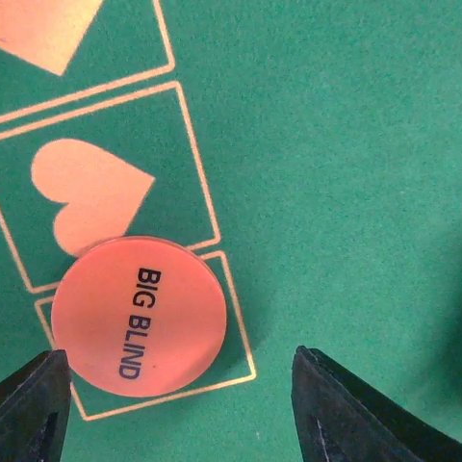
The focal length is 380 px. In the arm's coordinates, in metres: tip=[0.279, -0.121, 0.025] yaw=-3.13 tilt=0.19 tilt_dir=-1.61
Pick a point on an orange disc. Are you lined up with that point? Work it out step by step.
Orange disc: at (140, 305)
Where the gripper would land: (180, 341)
Error right in the image ≈ -0.011 m
Error up in the image ≈ 0.012 m
Image right, in the arm's axes = (cos(yaw), sin(yaw)) = (cos(-3.13), sin(-3.13)) = (-1.000, -0.012)
Image up, in the arm's axes = (-sin(yaw), cos(yaw)) = (0.012, -1.000)
Move = error right × image right + error up × image up = -0.011 × (-1.000, -0.012) + 0.012 × (0.012, -1.000) = (0.011, -0.012) m
Goal = tip + move = (0.279, -0.121) + (0.011, -0.012) = (0.290, -0.133) m
Distance to move = √(0.011² + (-0.012)²) = 0.016 m
Lined up (within 0.02 m)? 0.016 < 0.02, so yes
